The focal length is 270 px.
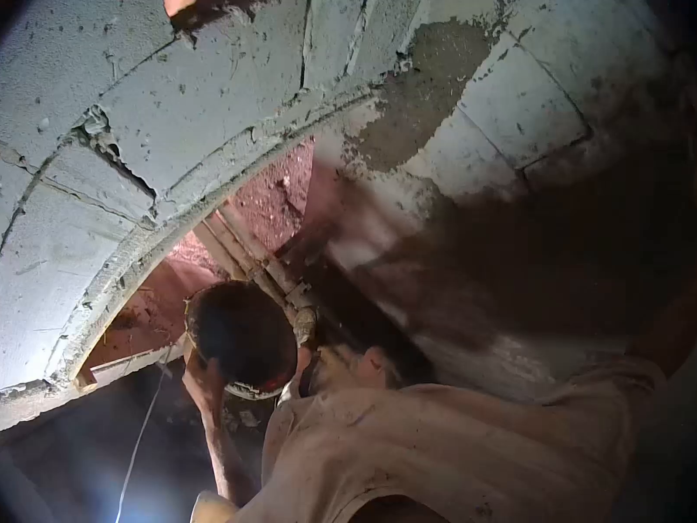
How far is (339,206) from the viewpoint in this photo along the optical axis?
1.29 metres

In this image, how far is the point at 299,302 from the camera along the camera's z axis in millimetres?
1380

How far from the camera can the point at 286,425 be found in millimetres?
402

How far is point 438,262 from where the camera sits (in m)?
0.97

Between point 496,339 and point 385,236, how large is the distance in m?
0.68

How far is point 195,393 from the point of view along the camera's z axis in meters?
0.36

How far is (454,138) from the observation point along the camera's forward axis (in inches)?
19.39

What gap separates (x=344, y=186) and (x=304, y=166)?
2.03 m

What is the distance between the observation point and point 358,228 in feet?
4.25

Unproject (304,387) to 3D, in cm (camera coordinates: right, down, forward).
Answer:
(-8.7, 25.3, 49.1)

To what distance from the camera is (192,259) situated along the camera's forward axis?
2.54 m

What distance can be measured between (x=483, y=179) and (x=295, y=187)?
2.61 meters

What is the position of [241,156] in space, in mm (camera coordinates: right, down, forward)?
(-173, -172, 389)

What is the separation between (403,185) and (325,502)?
76.5 centimetres

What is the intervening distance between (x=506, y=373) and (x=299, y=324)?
1149mm

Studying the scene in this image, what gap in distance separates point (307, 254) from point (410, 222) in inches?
37.75

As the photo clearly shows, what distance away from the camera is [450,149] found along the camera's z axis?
527mm

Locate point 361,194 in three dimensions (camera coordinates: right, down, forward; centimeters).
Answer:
(4.9, -25.8, 100.4)
